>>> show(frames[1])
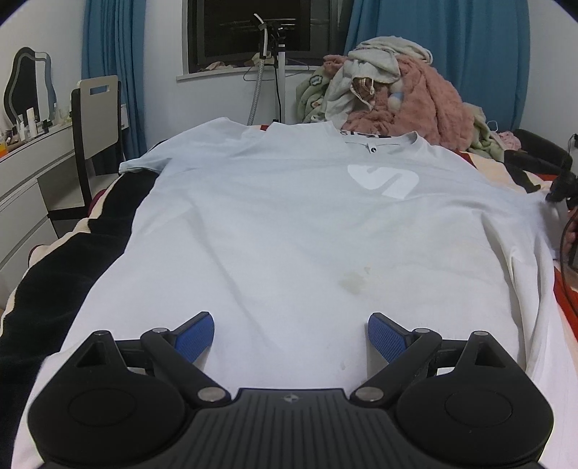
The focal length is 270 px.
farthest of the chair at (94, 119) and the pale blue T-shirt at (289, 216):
chair
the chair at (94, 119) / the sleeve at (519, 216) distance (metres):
1.382
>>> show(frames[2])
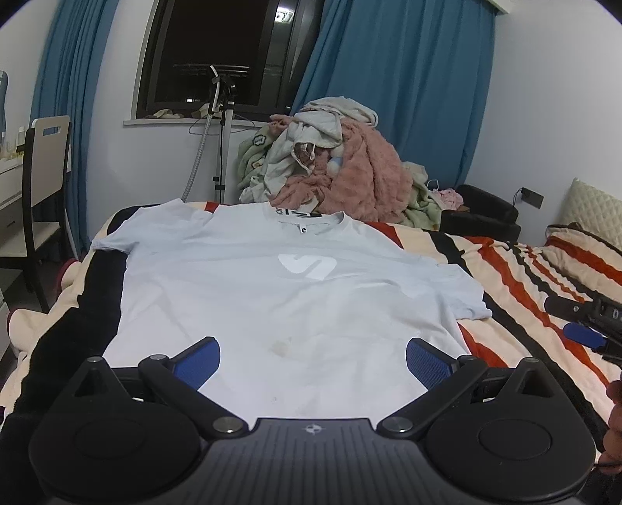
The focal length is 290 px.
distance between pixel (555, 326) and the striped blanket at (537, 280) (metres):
0.274
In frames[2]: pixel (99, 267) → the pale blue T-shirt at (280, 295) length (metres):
0.279
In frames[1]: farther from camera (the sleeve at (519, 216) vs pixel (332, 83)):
pixel (332, 83)
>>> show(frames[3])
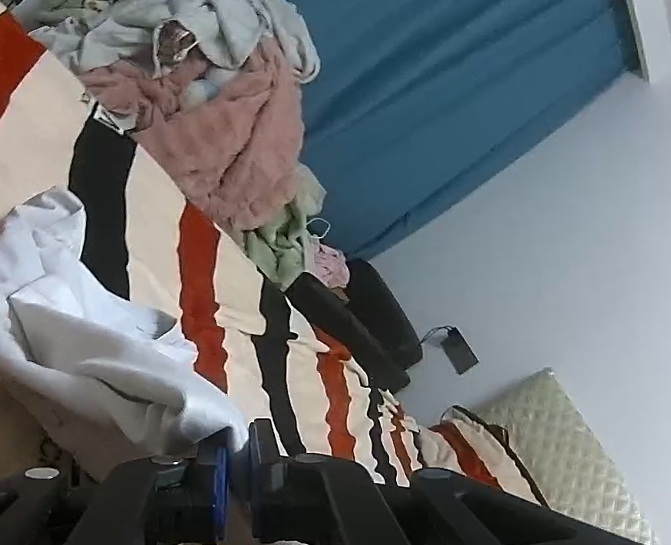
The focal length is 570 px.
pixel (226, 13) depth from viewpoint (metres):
1.339
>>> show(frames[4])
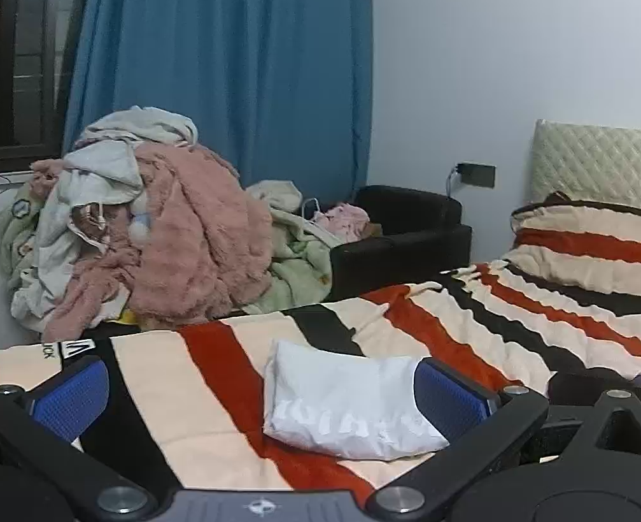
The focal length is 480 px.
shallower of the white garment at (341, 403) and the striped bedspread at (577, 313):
white garment
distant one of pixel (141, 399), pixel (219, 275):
pixel (219, 275)
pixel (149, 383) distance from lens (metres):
0.717
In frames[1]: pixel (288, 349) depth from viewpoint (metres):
0.153
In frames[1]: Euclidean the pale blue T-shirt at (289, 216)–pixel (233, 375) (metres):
0.171
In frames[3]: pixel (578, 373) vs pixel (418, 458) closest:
pixel (418, 458)
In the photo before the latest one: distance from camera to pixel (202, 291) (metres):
0.765
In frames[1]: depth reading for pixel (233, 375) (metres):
0.136
